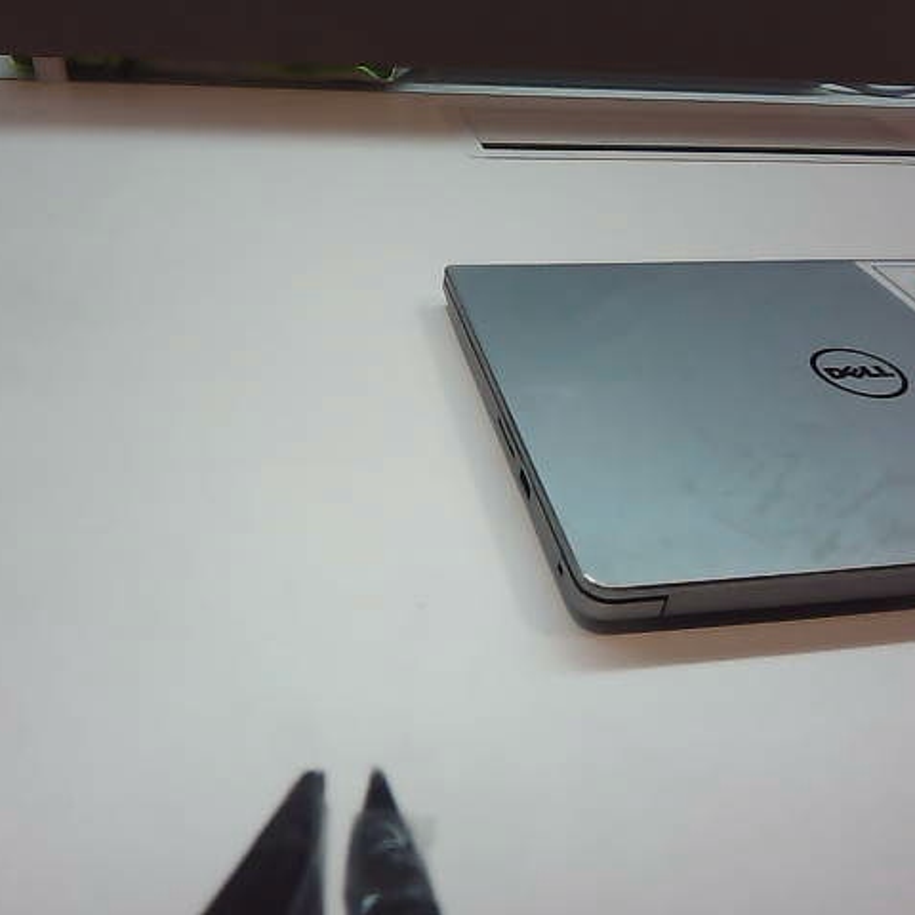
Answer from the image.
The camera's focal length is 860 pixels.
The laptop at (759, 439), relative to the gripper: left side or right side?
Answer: right
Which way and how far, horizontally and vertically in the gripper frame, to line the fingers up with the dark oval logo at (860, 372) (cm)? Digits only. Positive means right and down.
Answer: +19.4, +7.1
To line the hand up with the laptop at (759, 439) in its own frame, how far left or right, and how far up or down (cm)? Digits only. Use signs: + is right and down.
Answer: +13.4, +7.5
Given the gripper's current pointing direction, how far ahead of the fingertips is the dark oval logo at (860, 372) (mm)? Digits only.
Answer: 288
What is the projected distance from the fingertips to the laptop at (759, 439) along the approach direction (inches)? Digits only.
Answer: 9.1
